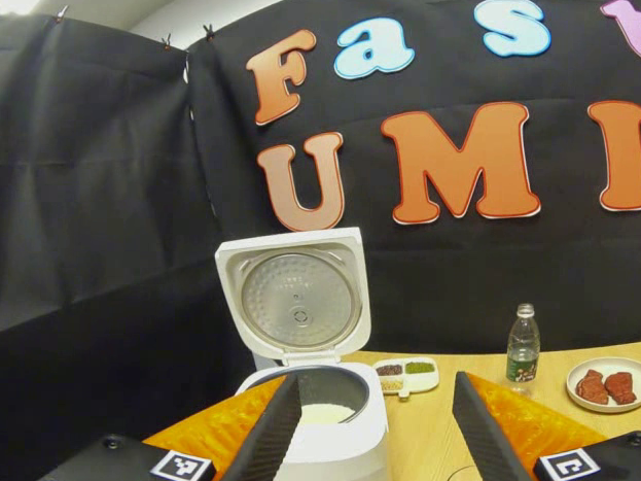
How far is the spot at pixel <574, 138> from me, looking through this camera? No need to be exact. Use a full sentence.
From the viewpoint of this photo, the spot at pixel <574, 138> is 534 millimeters away.
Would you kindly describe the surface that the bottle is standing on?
It is standing on a light, wood-coloured tabletop.
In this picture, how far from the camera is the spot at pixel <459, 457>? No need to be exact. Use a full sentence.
The photo places the spot at pixel <459, 457> at a depth of 391 millimeters.
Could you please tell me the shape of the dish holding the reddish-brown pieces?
Round and shallow
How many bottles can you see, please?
There is one bottle in view.
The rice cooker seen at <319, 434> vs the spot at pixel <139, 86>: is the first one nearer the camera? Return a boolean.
True
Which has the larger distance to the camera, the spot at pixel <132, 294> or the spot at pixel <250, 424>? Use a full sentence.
Comparing how far the spot at pixel <132, 294> and the spot at pixel <250, 424> are from the camera, the farther is the spot at pixel <132, 294>.
